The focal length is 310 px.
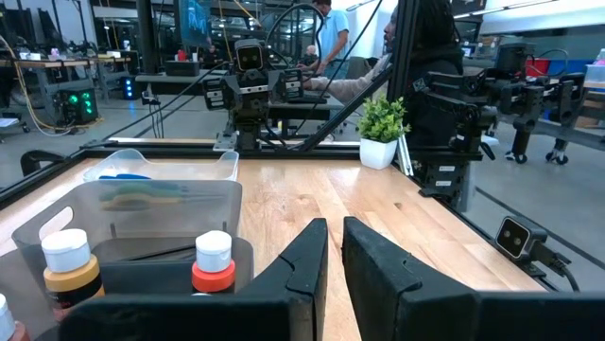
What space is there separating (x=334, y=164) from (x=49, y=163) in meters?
0.590

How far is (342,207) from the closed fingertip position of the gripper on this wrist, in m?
0.424

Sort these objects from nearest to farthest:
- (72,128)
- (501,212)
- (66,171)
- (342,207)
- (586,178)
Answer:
(342,207) < (66,171) < (501,212) < (586,178) < (72,128)

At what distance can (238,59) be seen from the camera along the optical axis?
21.54 inches

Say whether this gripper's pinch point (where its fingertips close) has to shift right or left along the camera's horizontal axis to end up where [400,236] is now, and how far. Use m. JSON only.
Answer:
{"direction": "right", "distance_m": 0.130}

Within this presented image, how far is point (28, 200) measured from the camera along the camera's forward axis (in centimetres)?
48.8

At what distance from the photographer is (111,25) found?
13.106ft

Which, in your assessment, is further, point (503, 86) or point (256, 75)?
point (503, 86)

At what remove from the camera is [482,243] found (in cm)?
44.3

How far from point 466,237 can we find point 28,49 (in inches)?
188.40

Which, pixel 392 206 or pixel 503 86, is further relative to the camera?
pixel 503 86

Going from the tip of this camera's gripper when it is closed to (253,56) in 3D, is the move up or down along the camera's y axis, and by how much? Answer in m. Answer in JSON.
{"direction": "up", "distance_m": 0.233}

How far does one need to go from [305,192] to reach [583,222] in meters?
2.921

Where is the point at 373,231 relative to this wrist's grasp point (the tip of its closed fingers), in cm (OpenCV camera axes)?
(1.0, -0.2, -1.8)

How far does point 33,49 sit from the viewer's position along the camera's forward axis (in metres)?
3.494

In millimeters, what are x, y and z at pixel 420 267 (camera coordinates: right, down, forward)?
(25, 21, 67)

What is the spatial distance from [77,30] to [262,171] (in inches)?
174.57

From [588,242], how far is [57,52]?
5.437 m

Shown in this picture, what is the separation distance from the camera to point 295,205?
530mm

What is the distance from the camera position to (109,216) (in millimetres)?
390

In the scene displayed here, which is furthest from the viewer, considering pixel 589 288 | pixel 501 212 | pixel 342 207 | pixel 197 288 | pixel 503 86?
pixel 501 212

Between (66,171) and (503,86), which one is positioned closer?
(66,171)

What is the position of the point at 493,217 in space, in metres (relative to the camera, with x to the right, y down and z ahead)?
(1.482, 0.338, 2.381)

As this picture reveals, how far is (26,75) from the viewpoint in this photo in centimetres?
368.1

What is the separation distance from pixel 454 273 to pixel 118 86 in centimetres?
574.2

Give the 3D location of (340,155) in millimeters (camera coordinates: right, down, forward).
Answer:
(91, -47, 781)

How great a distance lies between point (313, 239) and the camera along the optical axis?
0.282 feet
